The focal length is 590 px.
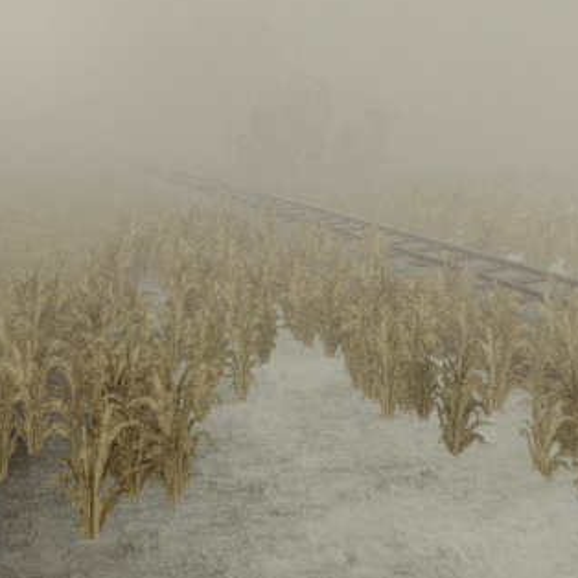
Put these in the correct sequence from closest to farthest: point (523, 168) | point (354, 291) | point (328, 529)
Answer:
point (328, 529) < point (354, 291) < point (523, 168)

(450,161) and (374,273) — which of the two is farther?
(450,161)

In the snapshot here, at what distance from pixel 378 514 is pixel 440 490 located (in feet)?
3.46

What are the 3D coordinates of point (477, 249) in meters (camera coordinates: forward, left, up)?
(18.87, -5.99, 1.36)

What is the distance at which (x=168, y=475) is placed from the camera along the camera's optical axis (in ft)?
25.4

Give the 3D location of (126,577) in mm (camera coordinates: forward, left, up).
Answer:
(6872, 1752, -3009)

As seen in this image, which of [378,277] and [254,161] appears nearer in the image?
[378,277]

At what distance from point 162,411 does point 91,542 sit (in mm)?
1726

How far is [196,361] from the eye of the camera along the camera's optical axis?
384 inches

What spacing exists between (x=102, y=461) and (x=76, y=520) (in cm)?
120

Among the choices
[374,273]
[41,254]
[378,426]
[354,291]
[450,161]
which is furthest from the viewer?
[450,161]

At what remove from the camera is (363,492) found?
8.40 m

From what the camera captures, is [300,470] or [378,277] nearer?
[300,470]

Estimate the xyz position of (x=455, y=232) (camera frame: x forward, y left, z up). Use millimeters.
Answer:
(21923, -6176, 2198)

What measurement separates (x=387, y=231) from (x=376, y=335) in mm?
10913

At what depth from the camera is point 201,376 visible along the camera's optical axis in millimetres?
9499

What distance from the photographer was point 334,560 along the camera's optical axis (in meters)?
7.23

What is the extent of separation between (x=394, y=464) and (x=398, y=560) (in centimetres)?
185

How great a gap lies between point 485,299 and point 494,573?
18.0 ft
